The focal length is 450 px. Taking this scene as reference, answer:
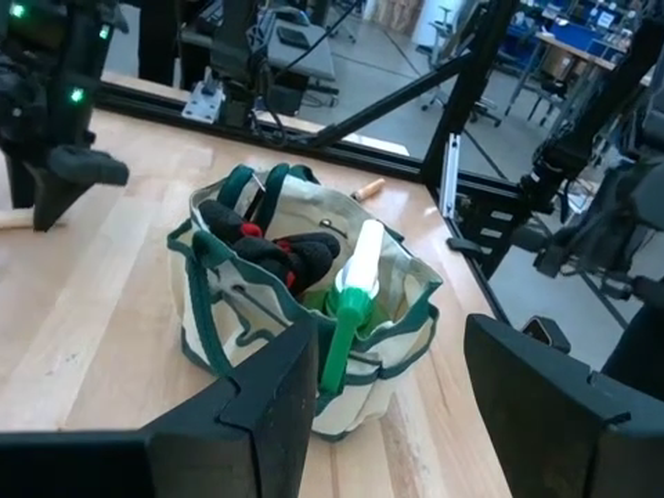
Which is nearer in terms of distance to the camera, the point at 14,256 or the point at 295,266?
the point at 295,266

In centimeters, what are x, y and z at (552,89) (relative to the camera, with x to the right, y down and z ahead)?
(264.2, -191.1, 524.3)

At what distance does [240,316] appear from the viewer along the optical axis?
0.298m

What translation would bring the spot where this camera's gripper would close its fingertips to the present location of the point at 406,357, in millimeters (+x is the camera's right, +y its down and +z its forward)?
(35, 52, 185)

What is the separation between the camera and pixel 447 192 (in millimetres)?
773

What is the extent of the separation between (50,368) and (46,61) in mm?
250

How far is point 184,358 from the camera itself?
378 millimetres

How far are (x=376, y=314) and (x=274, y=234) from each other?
0.129 m

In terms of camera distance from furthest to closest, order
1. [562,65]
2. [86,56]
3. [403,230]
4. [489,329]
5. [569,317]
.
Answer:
1. [562,65]
2. [569,317]
3. [403,230]
4. [86,56]
5. [489,329]

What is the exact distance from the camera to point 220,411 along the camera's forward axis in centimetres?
6.3

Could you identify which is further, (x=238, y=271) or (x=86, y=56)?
(x=86, y=56)

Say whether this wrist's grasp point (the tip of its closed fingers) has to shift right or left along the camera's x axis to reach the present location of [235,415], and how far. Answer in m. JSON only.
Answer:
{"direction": "left", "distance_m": 0.027}

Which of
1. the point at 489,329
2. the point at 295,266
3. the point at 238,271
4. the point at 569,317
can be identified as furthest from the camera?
the point at 569,317

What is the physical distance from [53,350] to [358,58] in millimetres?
5394

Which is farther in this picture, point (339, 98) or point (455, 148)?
point (339, 98)

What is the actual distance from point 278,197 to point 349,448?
20.6 centimetres

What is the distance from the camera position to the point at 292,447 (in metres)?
0.080

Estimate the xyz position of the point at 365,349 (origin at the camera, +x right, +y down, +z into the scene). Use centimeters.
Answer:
(2.1, 6.0, 26.7)

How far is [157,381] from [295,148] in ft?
1.683

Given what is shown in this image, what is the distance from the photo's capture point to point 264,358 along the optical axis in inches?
3.20

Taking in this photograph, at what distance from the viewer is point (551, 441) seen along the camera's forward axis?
68 mm

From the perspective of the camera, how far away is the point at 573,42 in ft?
15.408

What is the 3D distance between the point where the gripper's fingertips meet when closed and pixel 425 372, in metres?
0.357

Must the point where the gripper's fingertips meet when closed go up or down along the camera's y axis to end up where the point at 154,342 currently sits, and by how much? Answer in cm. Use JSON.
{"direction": "down", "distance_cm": 5.9}

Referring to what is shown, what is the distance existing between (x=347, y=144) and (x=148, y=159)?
14.38 inches

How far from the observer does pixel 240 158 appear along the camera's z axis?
2.330 ft

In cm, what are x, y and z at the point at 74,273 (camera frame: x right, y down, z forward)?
(-24.1, 2.3, 42.3)
